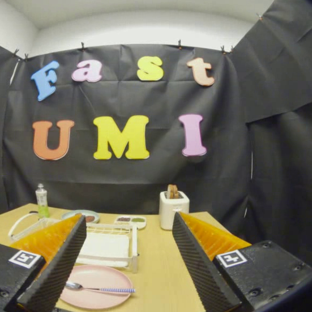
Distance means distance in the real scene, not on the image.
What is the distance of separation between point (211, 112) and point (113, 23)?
52.47 inches

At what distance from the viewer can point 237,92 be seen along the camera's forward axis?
1.101 m

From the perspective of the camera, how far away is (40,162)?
3.133 ft

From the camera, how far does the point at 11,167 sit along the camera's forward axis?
0.901 m

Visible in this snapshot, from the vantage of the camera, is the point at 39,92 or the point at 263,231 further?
the point at 39,92

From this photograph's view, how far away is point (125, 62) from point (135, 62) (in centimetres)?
7.7

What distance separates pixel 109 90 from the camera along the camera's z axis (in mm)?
1030

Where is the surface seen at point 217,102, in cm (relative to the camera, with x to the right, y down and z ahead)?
(43.6, -40.8, 108.7)

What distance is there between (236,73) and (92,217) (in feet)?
4.862

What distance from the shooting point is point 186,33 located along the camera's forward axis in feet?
3.785

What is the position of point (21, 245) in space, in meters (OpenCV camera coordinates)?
(-0.080, 0.067, 0.068)

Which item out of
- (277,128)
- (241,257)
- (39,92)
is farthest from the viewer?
(39,92)

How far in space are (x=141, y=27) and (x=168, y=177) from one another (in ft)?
4.912

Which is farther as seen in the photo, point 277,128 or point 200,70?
point 200,70

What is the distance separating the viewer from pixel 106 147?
1019 millimetres

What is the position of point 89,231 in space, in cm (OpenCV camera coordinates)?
(-25.8, 35.9, 59.8)

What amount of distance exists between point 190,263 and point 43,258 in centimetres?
9.2

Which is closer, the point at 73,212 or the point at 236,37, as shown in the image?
the point at 73,212

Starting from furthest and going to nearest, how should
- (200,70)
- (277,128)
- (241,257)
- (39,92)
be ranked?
1. (200,70)
2. (39,92)
3. (277,128)
4. (241,257)

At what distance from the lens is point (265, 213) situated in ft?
2.793

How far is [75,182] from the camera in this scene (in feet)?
3.224

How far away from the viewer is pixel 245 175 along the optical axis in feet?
3.497

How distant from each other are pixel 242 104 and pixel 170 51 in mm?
719
